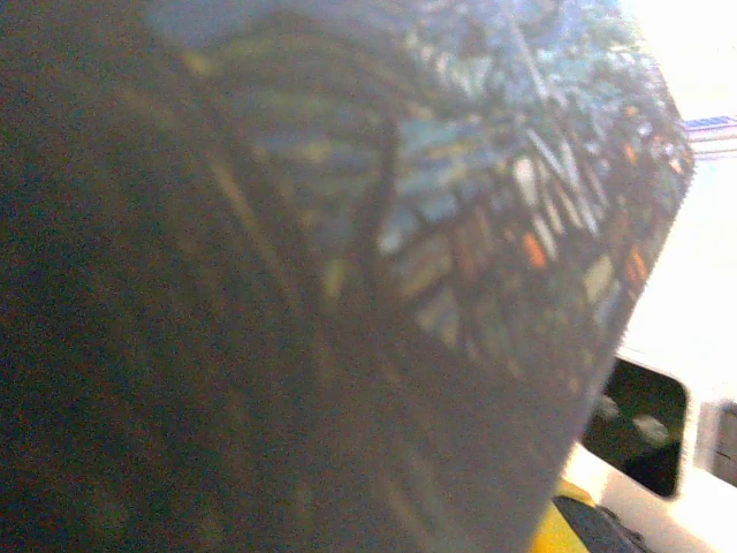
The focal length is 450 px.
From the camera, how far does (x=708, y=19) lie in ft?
1.69

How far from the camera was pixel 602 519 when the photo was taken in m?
0.16

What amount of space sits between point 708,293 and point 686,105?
0.27 meters

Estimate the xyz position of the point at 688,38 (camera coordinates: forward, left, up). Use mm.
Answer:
(545, -397, 291)

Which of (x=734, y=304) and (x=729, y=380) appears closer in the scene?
(x=729, y=380)

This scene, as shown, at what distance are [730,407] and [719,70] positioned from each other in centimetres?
65.0

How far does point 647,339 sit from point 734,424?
2.080ft

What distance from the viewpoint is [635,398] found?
15.3 centimetres

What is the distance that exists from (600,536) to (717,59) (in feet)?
2.17

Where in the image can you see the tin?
(485, 209)

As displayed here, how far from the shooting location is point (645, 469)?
5.98 inches

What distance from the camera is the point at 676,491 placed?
0.14 m

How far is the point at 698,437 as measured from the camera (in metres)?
0.14

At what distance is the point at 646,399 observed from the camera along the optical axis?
0.490 feet

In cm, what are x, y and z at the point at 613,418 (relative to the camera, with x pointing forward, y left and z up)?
(16.2, -9.1, -5.1)

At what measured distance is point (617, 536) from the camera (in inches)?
5.99
